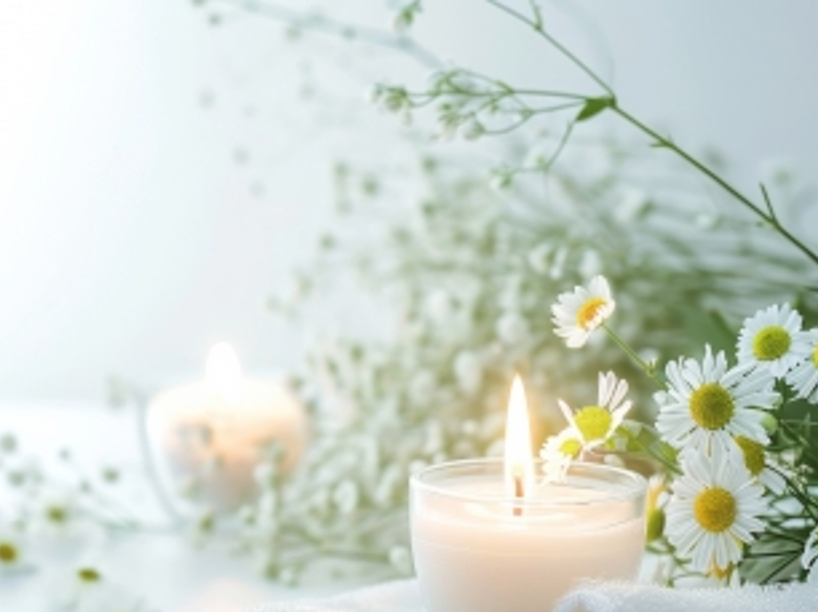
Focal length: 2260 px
In camera coordinates, the white daisy flower at pixel column 715, row 511 has a depth of 67.7 centimeters.
In camera coordinates, the lit candle at pixel column 517, row 543 has a depth of 69.4 centimeters.
In camera coordinates, the candle flame at pixel column 517, row 444 has a depth of 72.5 centimeters.
In camera coordinates, the blurred candle in background at pixel column 223, row 431 has a depth of 100.7 centimeters.
In camera coordinates, the spot at pixel column 795, row 81 has a depth of 128.9 centimeters.
In camera coordinates, the spot at pixel column 404, row 407 has a depth of 101.7 centimeters.
The depth of the spot at pixel column 231, row 418 is 100.8 centimeters.
